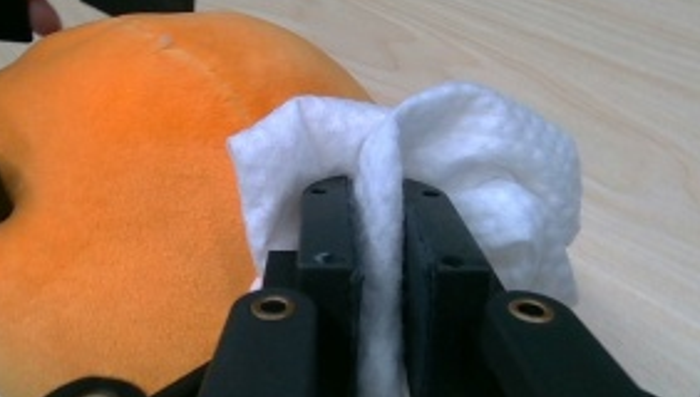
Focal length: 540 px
The z-distance from the camera to point 80,279 is 4.6 inches.
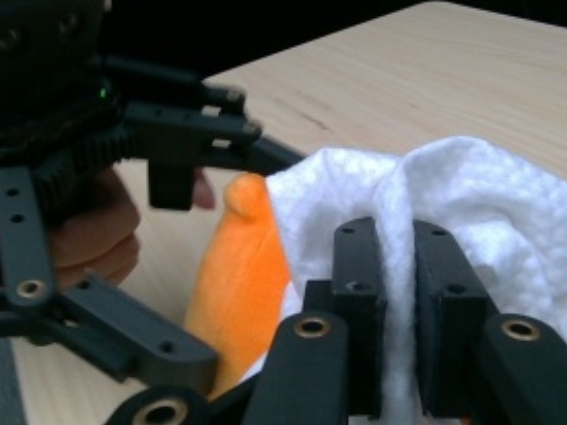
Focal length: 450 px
The z-distance from the camera to point 238,289 is 4.5 inches.
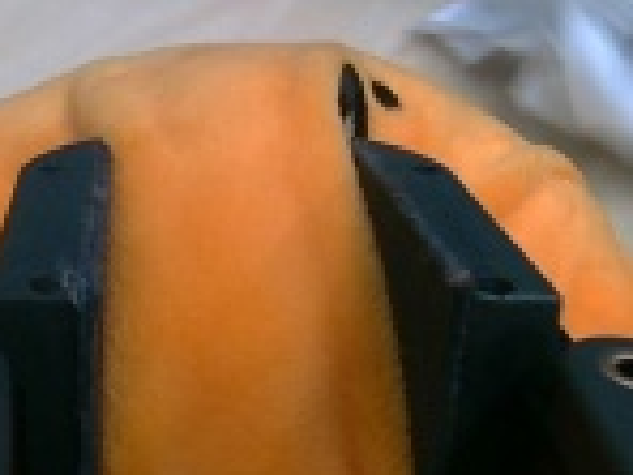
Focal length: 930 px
The z-distance from the camera to point 481,74 is 11.9 inches.
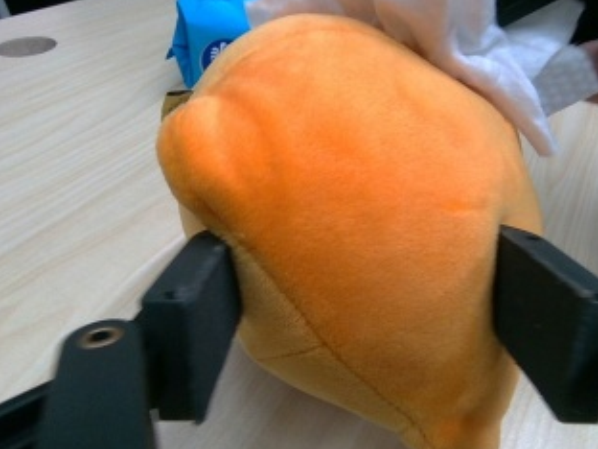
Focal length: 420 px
The z-distance from the camera to point 464,85 is 4.3 inches.
